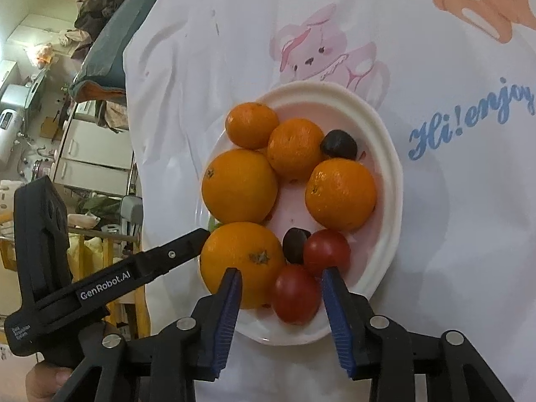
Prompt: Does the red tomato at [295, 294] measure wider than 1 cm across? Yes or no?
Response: Yes

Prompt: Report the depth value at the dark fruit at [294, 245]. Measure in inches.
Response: 6.8 in

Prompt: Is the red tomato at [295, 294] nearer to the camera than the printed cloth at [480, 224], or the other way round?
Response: The printed cloth

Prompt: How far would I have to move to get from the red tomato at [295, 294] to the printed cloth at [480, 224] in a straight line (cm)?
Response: 10.9 cm

